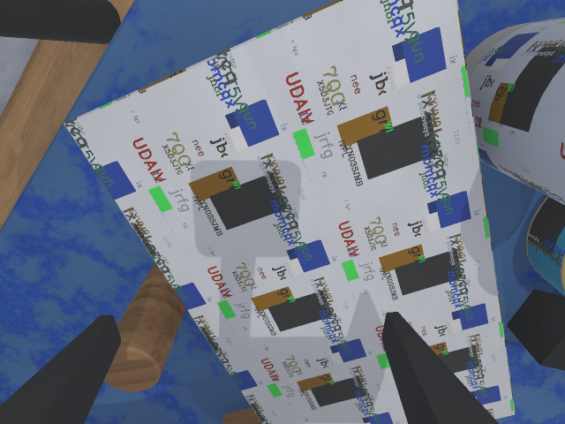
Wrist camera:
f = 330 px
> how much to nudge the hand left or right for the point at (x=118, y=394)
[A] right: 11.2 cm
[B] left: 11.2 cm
[B]
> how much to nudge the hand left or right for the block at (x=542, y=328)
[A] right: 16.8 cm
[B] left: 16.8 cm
[A]
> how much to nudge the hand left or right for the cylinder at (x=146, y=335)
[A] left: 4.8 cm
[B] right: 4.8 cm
[A]
